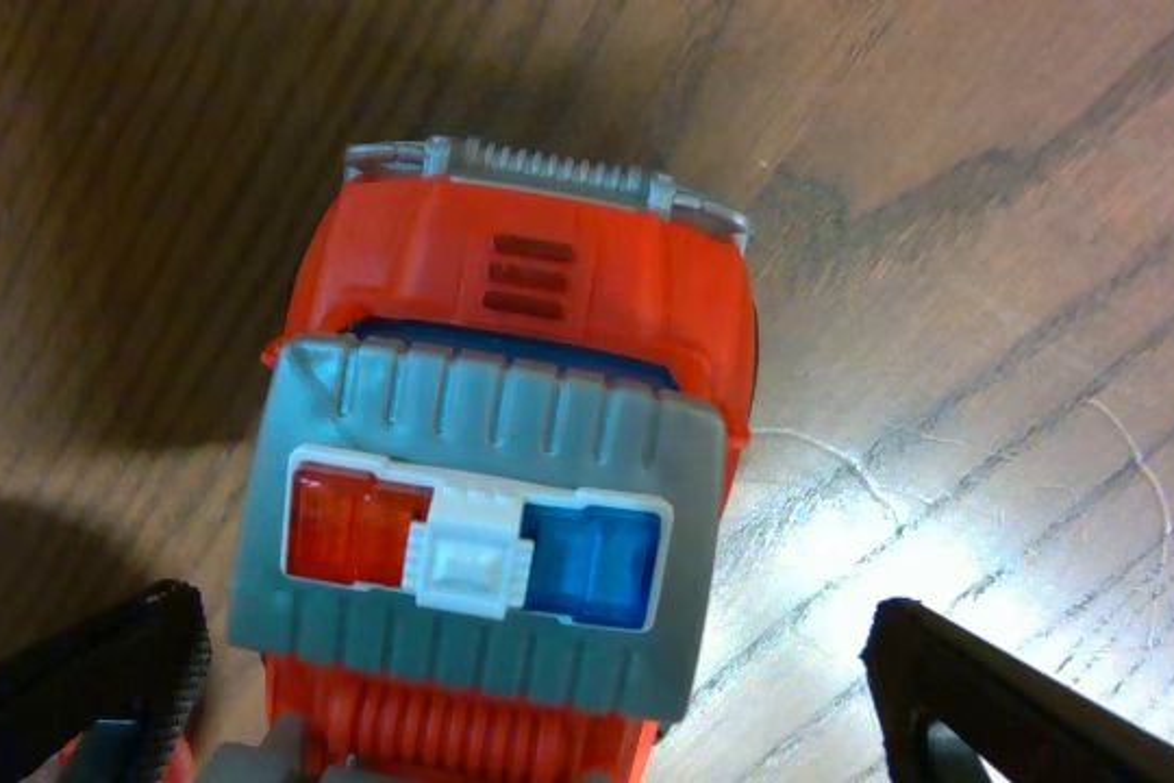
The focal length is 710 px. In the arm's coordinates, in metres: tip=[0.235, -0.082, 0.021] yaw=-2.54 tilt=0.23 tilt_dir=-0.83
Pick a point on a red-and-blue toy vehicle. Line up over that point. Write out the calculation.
Red-and-blue toy vehicle: pixel (505, 420)
Spot straight below the gripper: (529, 647)
Gap right in the image ≈ -0.002 m
Gap up in the image ≈ 0.036 m
Image right, in the arm's axes = (cos(yaw), sin(yaw)) = (cos(-2.54), sin(-2.54)) = (-0.824, -0.566)
Image up, in the arm's axes = (-sin(yaw), cos(yaw)) = (0.566, -0.824)
Move = gap right × image right + gap up × image up = -0.002 × (-0.824, -0.566) + 0.036 × (0.566, -0.824) = (0.022, -0.029) m
Target = tip + move = (0.235, -0.082) + (0.022, -0.029) = (0.257, -0.111) m
Distance to move = √(0.022² + (-0.029)²) = 0.036 m
Already lined up (within 0.02 m)? 0.036 ≥ 0.02, so no
